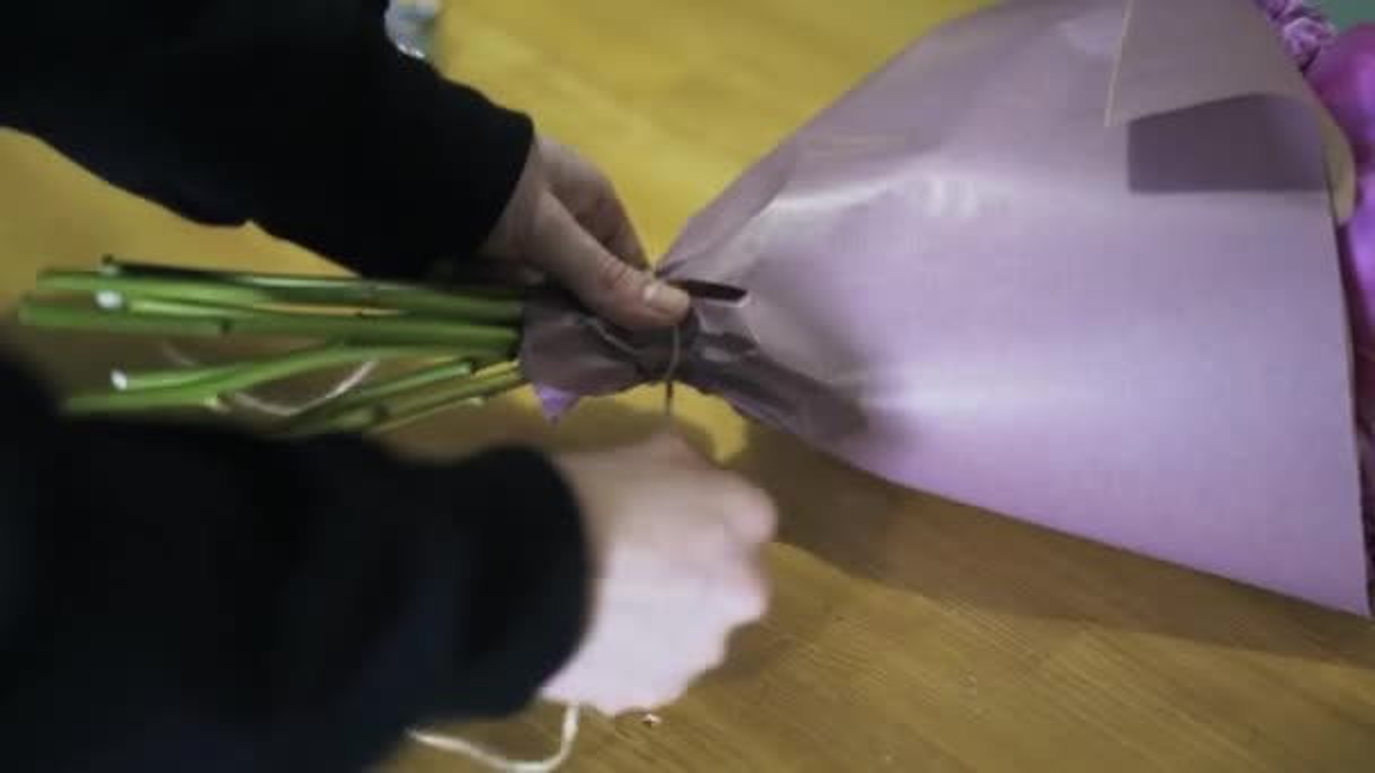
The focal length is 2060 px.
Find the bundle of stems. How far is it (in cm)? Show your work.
Pixel: (295, 313)
Endpoints: (19, 317), (516, 353)
Size in pixels = √((516 - 19)² + (353 - 317)²) = 498 px
True size ≈ 17.8 cm
Depth = focal length × true size / size in pixels = 2060 × 17.8 / 498 = 73.6 cm
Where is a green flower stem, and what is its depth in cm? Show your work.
Pixel: (270, 326)
Endpoints: (21, 313), (519, 335)
Size in pixels = √((519 - 21)² + (335 - 313)²) = 498 px
True size ≈ 17.4 cm
Depth = focal length × true size / size in pixels = 2060 × 17.4 / 498 = 72.0 cm
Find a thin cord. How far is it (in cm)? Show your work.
Pixel: (672, 374)
Endpoints: (666, 421), (677, 326)
Size in pixels = √((677 - 666)² + (421 - 326)²) = 96 px
True size ≈ 3.7 cm
Depth = focal length × true size / size in pixels = 2060 × 3.7 / 96 = 79.4 cm
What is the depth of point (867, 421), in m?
0.79
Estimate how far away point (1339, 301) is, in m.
0.74
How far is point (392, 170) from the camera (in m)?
0.75
